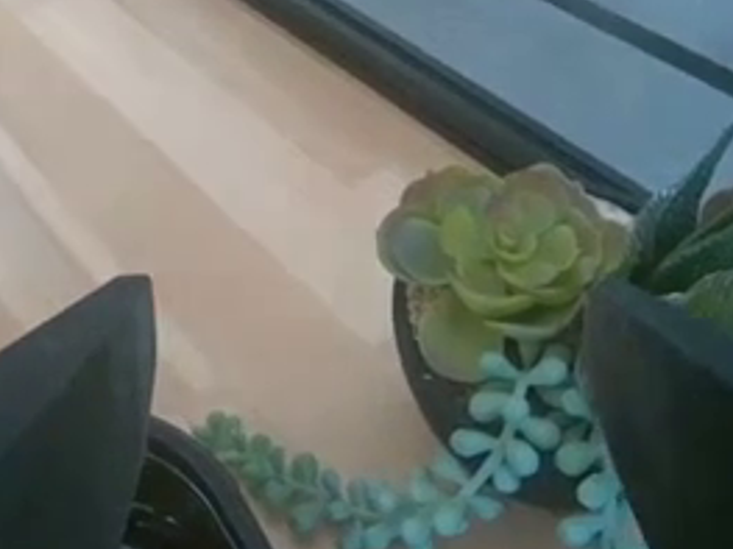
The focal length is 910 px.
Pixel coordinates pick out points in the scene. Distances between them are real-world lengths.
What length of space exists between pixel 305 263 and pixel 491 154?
0.093m

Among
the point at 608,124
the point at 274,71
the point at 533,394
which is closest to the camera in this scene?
the point at 533,394

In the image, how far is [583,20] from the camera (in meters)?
1.882

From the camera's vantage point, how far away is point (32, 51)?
43.9cm

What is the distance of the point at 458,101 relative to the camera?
39.1 centimetres

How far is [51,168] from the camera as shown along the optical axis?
15.12 inches

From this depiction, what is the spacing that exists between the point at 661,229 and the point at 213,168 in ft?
0.685

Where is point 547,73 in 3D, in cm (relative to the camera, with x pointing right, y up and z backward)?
(34.8, 39.1, -177.1)

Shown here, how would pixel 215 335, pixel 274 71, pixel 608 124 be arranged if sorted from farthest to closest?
pixel 608 124 > pixel 274 71 > pixel 215 335

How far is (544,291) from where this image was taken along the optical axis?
246 millimetres

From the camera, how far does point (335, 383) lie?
1.037 feet

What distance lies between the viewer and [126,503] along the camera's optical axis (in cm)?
10.1

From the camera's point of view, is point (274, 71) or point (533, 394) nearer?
point (533, 394)

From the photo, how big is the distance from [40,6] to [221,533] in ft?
1.115

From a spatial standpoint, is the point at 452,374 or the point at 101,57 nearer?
the point at 452,374

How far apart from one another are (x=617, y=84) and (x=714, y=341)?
5.773 feet

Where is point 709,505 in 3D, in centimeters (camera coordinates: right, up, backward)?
(3.0, -2.0, -8.6)

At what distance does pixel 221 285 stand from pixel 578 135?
55.19 inches

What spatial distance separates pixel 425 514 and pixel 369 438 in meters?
0.052

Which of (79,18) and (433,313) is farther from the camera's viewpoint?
(79,18)

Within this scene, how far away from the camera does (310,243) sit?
1.173 feet

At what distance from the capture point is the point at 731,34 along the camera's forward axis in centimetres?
185.7

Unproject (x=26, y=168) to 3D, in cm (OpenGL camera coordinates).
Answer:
(-14.9, 4.6, -38.4)
